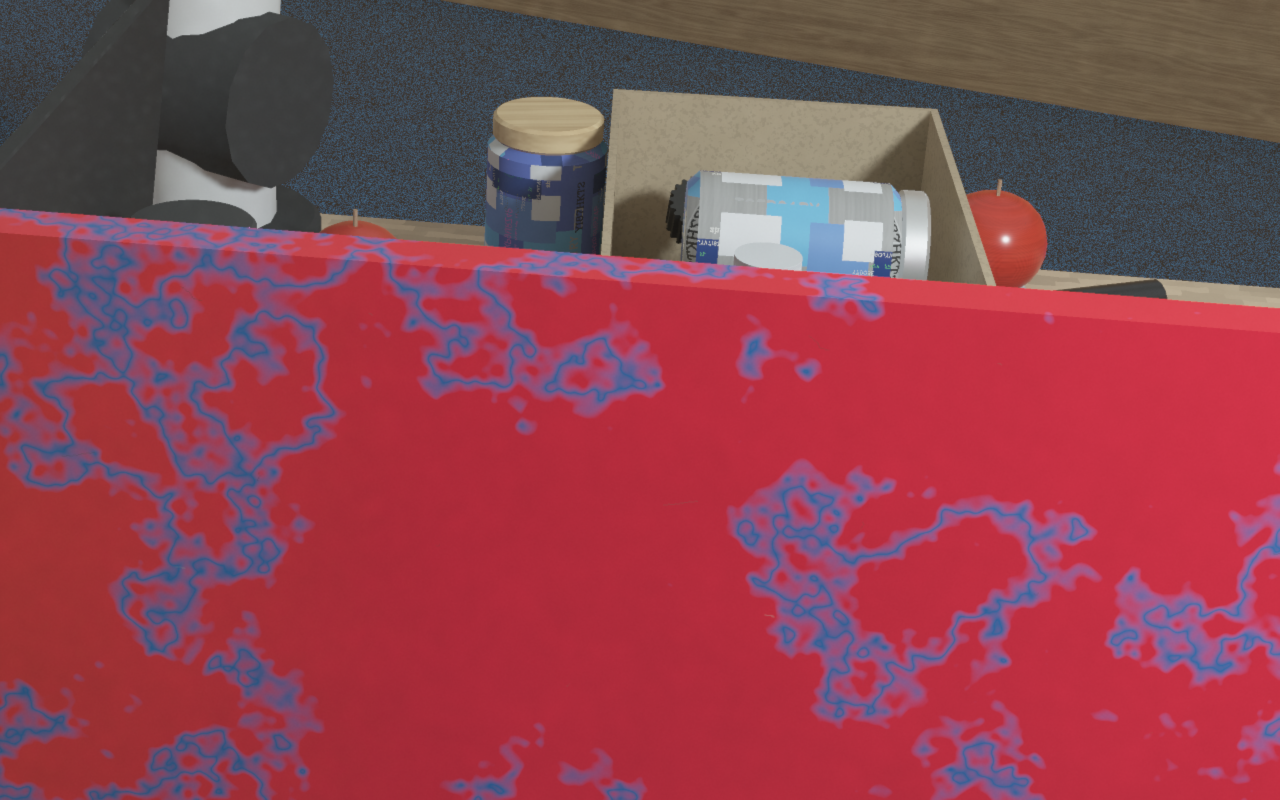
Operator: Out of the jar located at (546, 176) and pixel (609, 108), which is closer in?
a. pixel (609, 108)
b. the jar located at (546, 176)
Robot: b
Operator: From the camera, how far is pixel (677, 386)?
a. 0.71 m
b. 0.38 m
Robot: a
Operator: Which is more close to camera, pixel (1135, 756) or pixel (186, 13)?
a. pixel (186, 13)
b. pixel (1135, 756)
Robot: b
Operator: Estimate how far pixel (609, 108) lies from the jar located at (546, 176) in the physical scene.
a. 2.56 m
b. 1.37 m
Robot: a
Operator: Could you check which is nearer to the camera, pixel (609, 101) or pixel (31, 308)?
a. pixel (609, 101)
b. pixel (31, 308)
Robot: b
